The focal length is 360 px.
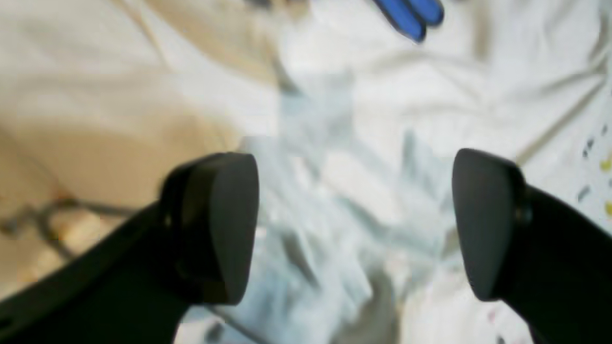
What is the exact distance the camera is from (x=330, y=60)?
187 millimetres

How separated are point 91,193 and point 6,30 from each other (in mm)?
70

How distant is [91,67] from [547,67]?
0.26 metres

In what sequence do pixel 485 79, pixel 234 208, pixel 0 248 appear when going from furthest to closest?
pixel 485 79
pixel 0 248
pixel 234 208

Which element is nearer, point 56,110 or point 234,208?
point 234,208

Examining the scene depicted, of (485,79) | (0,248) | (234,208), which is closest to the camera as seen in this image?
(234,208)

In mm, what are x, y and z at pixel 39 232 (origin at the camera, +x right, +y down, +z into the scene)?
(-105, 24, 155)

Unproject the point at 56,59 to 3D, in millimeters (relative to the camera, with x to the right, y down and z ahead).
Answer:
(-100, -46, 159)

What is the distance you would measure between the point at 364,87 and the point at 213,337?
14.4cm

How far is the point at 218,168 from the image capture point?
0.09 m

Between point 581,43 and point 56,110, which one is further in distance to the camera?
point 581,43

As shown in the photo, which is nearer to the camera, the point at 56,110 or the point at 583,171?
the point at 56,110

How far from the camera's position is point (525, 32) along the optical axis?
0.722 ft

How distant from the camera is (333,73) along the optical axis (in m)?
0.19

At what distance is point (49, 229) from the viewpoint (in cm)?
15.6

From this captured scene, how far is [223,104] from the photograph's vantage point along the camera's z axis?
174 millimetres

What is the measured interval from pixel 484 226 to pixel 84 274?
0.284 ft

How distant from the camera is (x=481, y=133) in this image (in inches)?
8.17

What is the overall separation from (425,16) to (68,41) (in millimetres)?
175

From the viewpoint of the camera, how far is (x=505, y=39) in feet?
0.71

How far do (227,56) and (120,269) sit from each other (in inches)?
5.05

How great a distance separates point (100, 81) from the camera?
16.2 cm

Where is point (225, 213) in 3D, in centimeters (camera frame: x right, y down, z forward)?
(-1.9, 1.0, 8.9)
